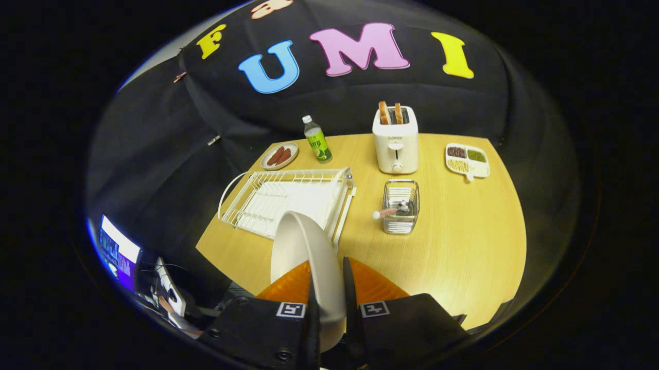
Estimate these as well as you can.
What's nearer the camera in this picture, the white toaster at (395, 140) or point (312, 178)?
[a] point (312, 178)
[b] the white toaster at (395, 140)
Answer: b
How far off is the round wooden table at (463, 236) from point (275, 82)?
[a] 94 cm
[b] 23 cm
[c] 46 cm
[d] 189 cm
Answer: a
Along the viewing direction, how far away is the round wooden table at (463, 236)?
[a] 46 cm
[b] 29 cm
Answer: b
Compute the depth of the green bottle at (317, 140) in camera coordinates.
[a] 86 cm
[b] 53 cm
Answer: b
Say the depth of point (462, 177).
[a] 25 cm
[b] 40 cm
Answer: b
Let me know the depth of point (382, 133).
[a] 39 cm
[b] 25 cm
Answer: a
